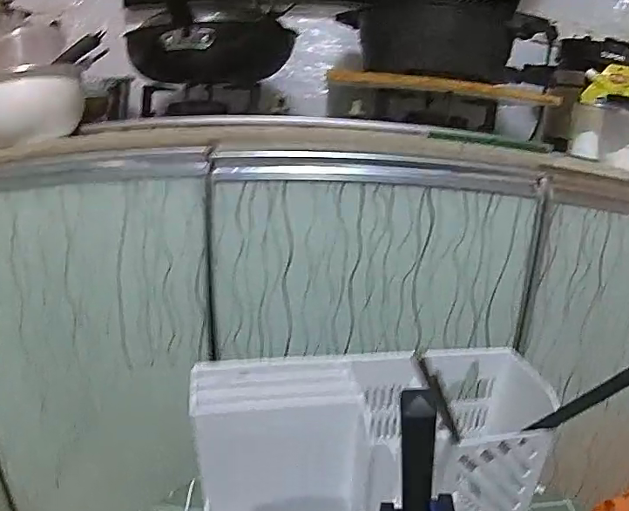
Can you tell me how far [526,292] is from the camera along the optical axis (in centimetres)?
72.6

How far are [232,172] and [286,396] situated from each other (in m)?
0.438

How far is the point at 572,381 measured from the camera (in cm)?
75.4

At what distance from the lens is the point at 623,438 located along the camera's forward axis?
2.574 ft

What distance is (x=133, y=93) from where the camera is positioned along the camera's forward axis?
1.124 meters

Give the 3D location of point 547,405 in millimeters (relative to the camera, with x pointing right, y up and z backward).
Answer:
(158, -99, -329)

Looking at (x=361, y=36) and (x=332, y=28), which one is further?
(x=332, y=28)

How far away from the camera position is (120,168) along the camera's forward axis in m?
0.694

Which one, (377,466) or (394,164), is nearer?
(377,466)

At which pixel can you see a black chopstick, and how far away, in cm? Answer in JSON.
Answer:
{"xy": [416, 473], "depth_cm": 9.9}

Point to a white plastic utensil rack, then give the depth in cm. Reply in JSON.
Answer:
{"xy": [321, 473], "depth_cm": 31.7}

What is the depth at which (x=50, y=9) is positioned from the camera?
1161mm

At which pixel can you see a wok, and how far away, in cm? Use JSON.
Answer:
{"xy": [208, 44], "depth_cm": 82.5}

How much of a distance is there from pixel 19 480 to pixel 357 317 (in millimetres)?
695

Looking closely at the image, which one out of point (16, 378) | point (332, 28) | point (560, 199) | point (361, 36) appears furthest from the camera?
point (332, 28)

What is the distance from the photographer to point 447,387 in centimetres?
39.1

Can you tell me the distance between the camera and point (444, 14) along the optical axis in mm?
842

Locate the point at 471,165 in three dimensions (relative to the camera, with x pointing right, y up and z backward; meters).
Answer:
(0.202, 0.126, -0.689)

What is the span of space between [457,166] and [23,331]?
26.81 inches

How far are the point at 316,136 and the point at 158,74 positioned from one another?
382 millimetres
